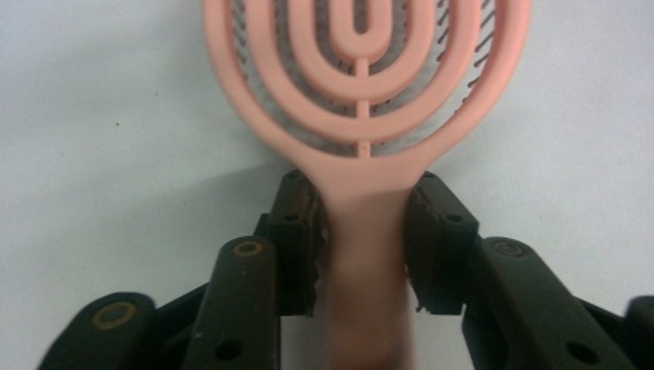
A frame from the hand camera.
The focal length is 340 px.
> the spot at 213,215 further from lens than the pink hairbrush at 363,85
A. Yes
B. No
A
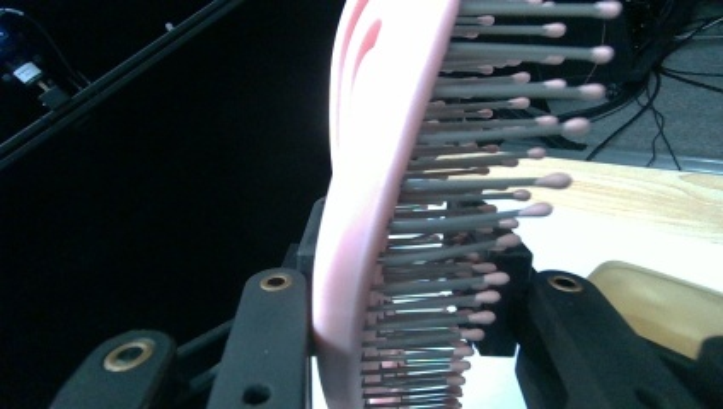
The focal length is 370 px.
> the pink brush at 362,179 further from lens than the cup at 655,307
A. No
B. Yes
A
